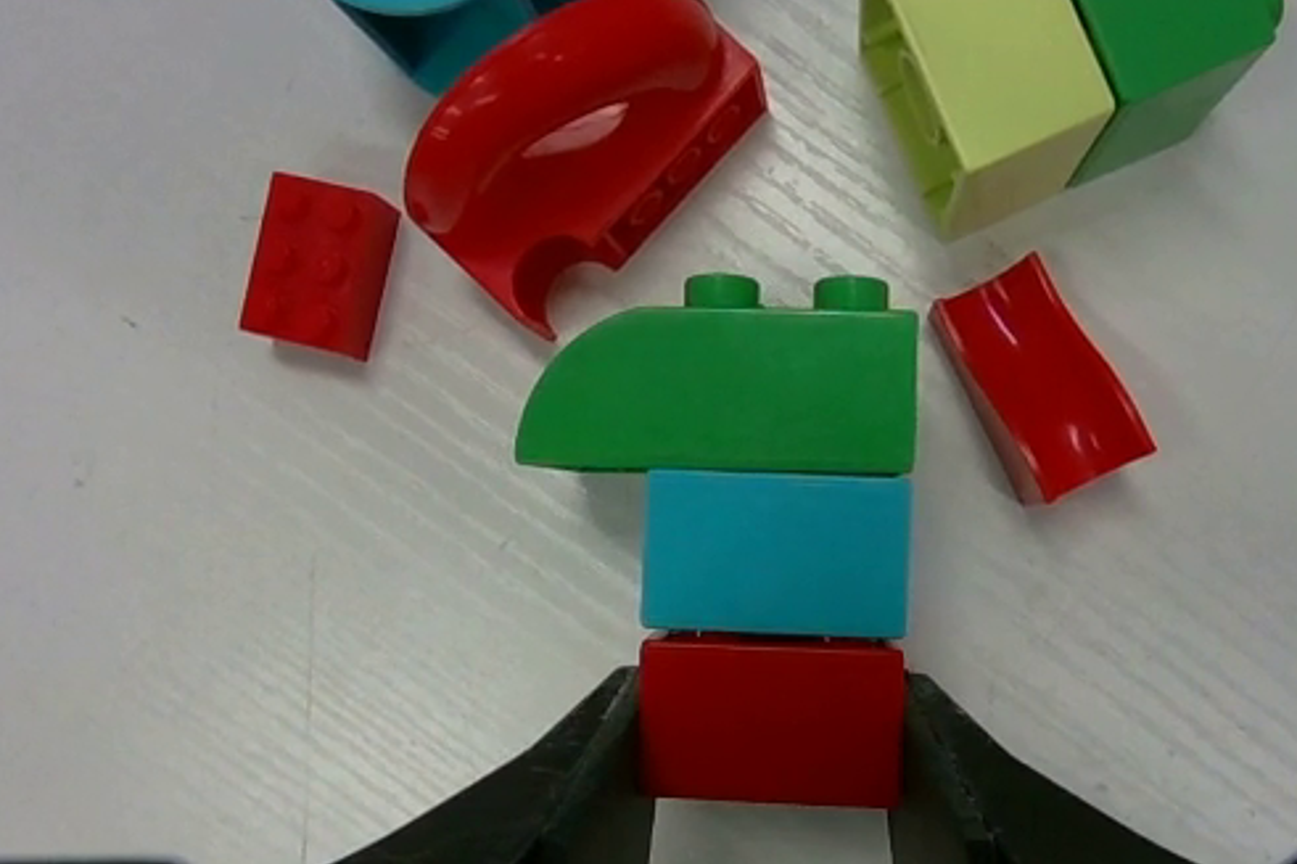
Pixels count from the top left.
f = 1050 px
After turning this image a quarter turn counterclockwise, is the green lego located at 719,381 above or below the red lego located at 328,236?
Above.
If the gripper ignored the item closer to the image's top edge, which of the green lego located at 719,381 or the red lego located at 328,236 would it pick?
The green lego.
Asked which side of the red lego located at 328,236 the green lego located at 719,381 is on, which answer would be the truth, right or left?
Right.
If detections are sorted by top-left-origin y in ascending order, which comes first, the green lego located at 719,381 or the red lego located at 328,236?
The red lego.
